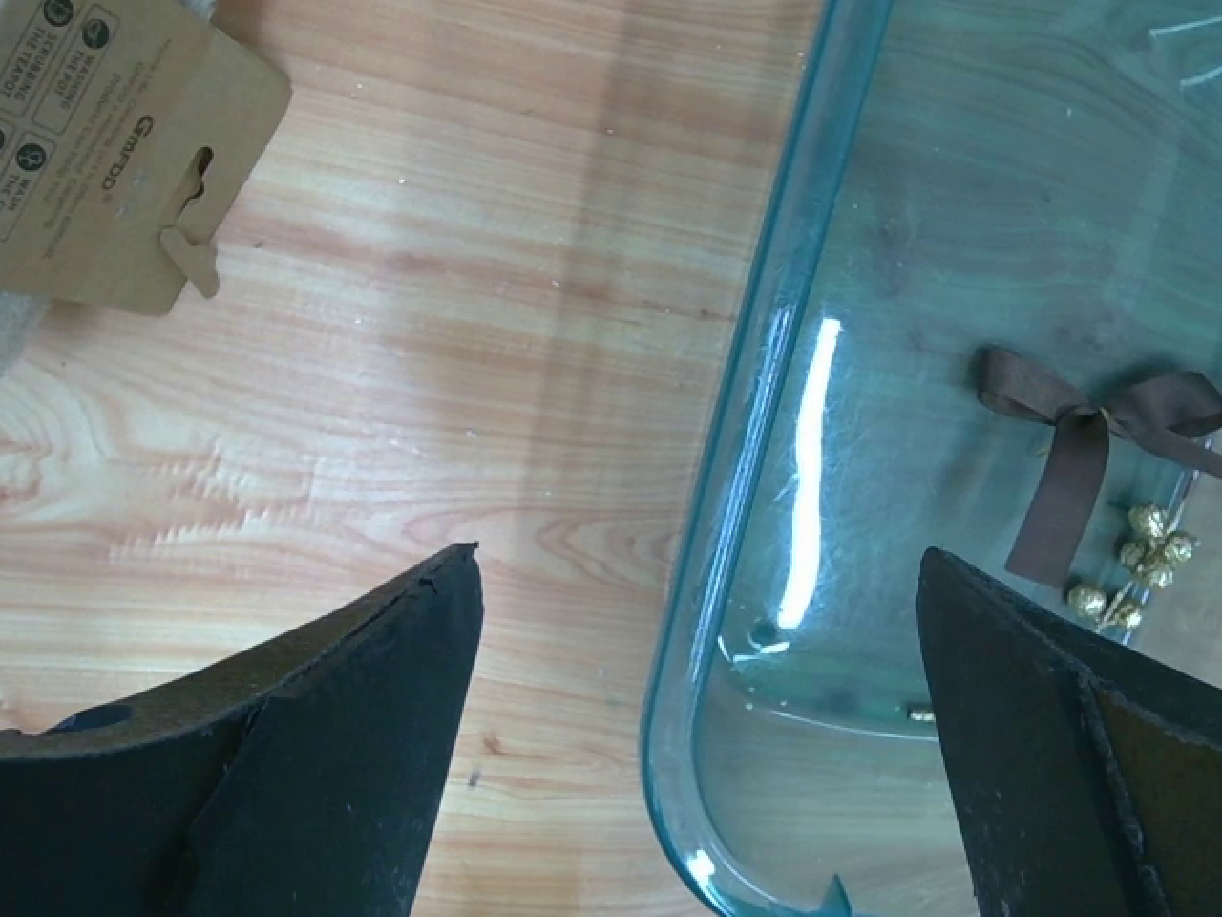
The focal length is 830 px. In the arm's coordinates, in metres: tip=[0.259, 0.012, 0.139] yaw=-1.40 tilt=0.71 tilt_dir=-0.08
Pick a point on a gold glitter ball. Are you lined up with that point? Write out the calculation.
Gold glitter ball: pixel (1146, 516)
Going straight down, the gripper lands at: (613, 437)
Gap right in the image ≈ 0.206 m
Gap up in the image ≈ -0.035 m
Image right, in the arm's axes = (cos(yaw), sin(yaw)) = (cos(-1.40), sin(-1.40)) = (0.170, -0.985)
Image up, in the arm's axes = (-sin(yaw), cos(yaw)) = (0.985, 0.170)
Move = gap right * image right + gap up * image up = 0.206 * (0.170, -0.985) + (-0.035) * (0.985, 0.170) = (0.001, -0.209) m
Target = tip + move = (0.259, 0.012) + (0.001, -0.209) = (0.260, -0.197) m
Length of the move = sqrt(0.001^2 + (-0.209)^2) = 0.209 m
Lined up (within 0.02 m)? 0.209 >= 0.02, so no
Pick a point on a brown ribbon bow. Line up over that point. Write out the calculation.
Brown ribbon bow: pixel (1169, 409)
Going straight down, the gripper lands at: (613, 437)
Gap right in the image ≈ 0.203 m
Gap up in the image ≈ 0.009 m
Image right, in the arm's axes = (cos(yaw), sin(yaw)) = (cos(-1.40), sin(-1.40)) = (0.170, -0.985)
Image up, in the arm's axes = (-sin(yaw), cos(yaw)) = (0.985, 0.170)
Move = gap right * image right + gap up * image up = 0.203 * (0.170, -0.985) + 0.009 * (0.985, 0.170) = (0.043, -0.198) m
Target = tip + move = (0.259, 0.012) + (0.043, -0.198) = (0.302, -0.186) m
Length of the move = sqrt(0.043^2 + (-0.198)^2) = 0.203 m
Lined up to begin with (within 0.02 m)? 0.203 >= 0.02, so no
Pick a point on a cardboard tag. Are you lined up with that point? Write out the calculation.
Cardboard tag: pixel (79, 113)
Going straight down, the gripper lands at: (613, 437)
Gap right in the image ≈ -0.122 m
Gap up in the image ≈ 0.084 m
Image right, in the arm's axes = (cos(yaw), sin(yaw)) = (cos(-1.40), sin(-1.40)) = (0.170, -0.985)
Image up, in the arm's axes = (-sin(yaw), cos(yaw)) = (0.985, 0.170)
Move = gap right * image right + gap up * image up = -0.122 * (0.170, -0.985) + 0.084 * (0.985, 0.170) = (0.062, 0.134) m
Target = tip + move = (0.259, 0.012) + (0.062, 0.134) = (0.321, 0.146) m
Length of the move = sqrt(0.062^2 + 0.134^2) = 0.148 m
Lined up (within 0.02 m)? 0.148 >= 0.02, so no
